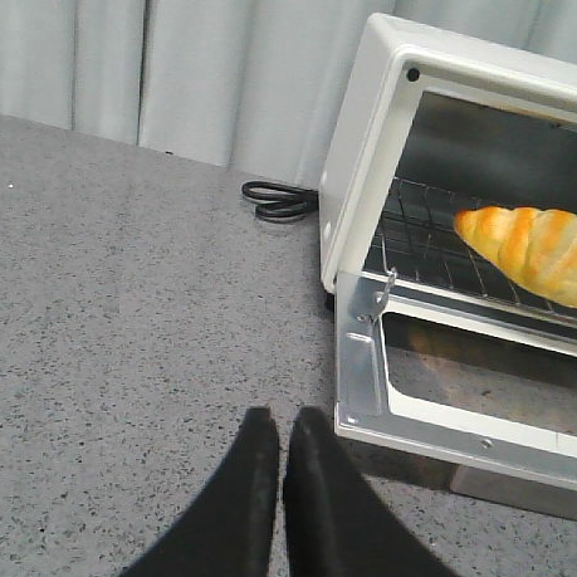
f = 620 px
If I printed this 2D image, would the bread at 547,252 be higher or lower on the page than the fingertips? higher
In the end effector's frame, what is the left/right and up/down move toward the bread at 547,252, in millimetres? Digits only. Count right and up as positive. (175, -56)
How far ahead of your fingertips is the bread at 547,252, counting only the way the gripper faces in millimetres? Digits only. 288
